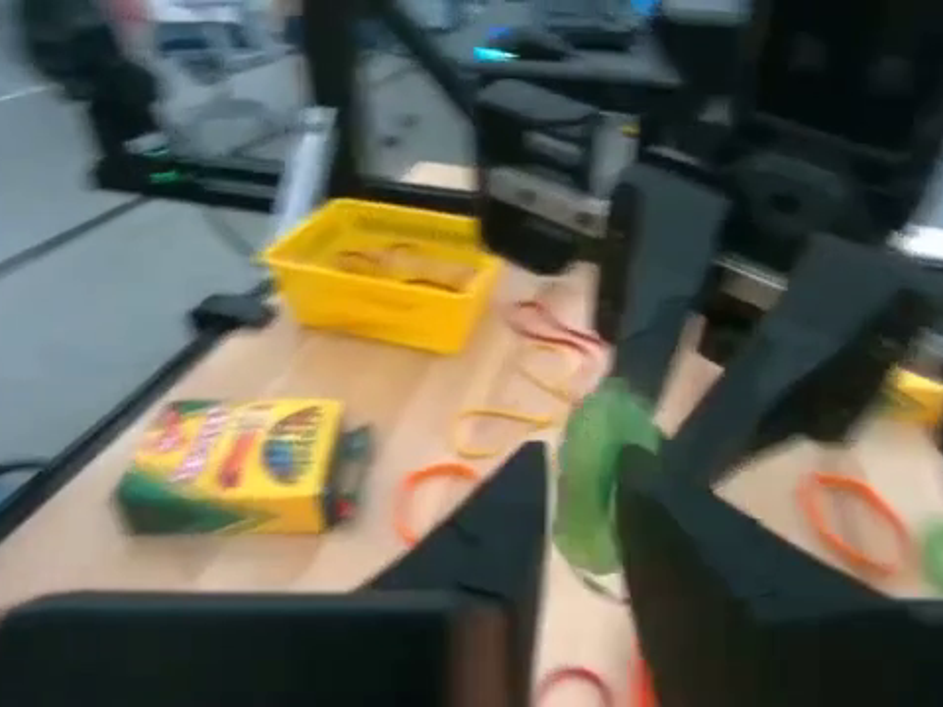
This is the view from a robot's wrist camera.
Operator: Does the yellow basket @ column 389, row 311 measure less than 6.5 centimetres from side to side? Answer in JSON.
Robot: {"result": false}
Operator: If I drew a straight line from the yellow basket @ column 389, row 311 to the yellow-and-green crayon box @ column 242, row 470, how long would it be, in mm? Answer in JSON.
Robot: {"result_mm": 152}
